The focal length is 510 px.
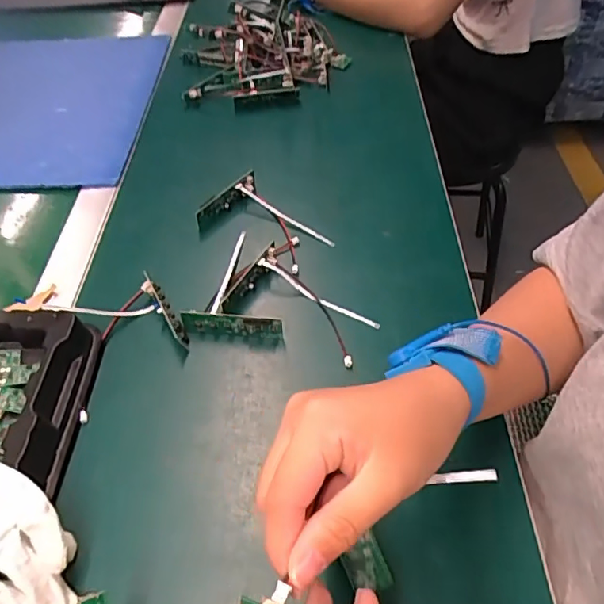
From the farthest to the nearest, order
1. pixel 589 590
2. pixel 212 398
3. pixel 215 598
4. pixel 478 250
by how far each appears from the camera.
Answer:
pixel 478 250 > pixel 212 398 > pixel 215 598 > pixel 589 590

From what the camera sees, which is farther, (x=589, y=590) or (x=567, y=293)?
(x=567, y=293)

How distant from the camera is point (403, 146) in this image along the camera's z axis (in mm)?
601

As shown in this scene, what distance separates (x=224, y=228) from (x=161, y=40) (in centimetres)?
44.0

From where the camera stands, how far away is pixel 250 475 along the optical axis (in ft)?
1.15

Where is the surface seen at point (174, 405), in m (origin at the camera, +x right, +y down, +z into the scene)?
(-0.094, 0.076, 0.380)

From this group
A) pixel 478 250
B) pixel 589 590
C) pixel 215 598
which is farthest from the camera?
pixel 478 250

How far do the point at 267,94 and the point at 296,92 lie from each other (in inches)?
1.50

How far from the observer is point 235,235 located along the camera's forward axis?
50.7 cm

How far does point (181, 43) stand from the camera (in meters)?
0.71

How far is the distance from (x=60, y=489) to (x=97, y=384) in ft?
0.26

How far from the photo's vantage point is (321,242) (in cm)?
48.9

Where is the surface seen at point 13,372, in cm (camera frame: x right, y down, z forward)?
(-21.7, 5.3, 38.7)

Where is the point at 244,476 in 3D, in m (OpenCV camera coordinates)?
(-0.039, 0.118, 0.349)

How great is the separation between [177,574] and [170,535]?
0.077 feet

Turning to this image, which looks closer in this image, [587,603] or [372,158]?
[587,603]

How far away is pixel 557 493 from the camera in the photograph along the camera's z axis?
305 millimetres

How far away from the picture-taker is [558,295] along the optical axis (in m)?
0.34

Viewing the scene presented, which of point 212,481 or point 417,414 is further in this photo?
point 212,481

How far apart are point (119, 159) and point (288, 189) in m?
0.21

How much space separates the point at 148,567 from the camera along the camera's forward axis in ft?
1.04

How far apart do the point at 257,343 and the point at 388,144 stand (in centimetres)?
31.0

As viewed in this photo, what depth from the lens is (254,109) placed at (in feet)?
2.11
